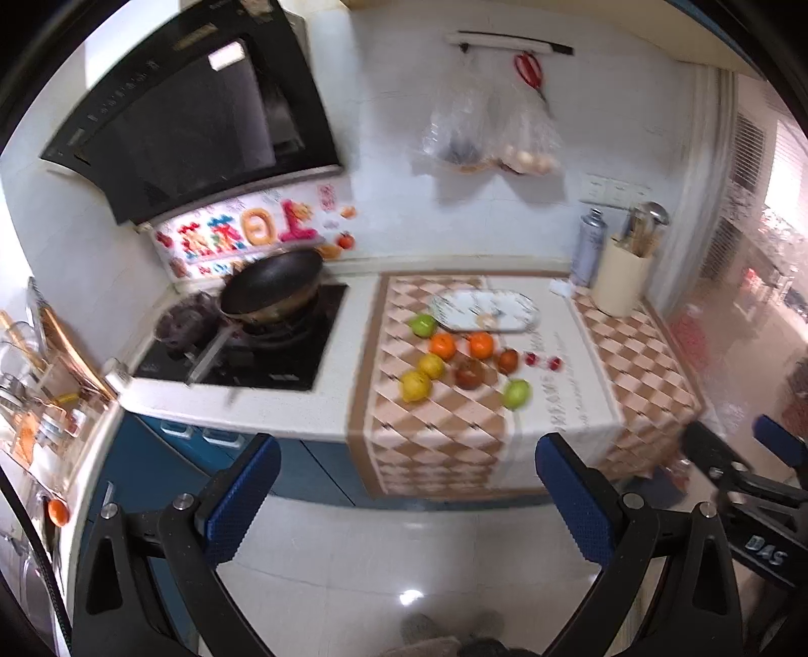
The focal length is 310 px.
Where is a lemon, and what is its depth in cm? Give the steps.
Location: (416, 386)
Opposite edges: (413, 369), (418, 401)
Span in pixels = √((418 − 413)² + (401 − 369)²) = 32 px
Physical span ≈ 6.2 cm
Depth = focal length × physical span / span in pixels = 310 × 6.2 / 32 = 60.1 cm
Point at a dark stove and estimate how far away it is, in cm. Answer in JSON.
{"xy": [282, 354], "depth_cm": 73.3}
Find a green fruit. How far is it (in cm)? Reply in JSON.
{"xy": [517, 391], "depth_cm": 55.9}
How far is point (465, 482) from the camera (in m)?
0.683
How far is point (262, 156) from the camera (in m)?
0.505
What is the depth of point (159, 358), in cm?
76.3
